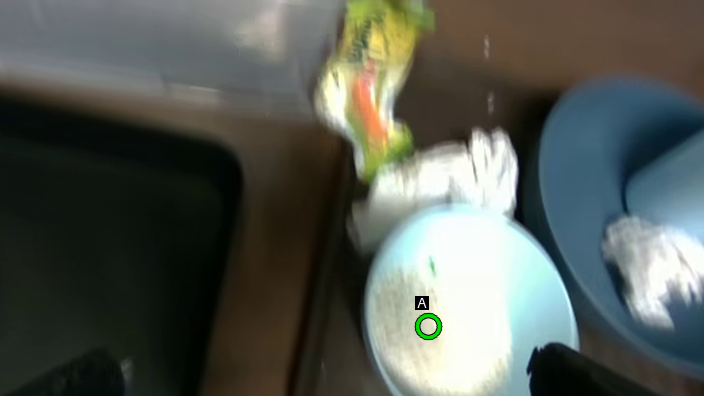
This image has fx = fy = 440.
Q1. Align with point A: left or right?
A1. Right.

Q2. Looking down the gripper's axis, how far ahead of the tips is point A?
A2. Around 12.5 cm.

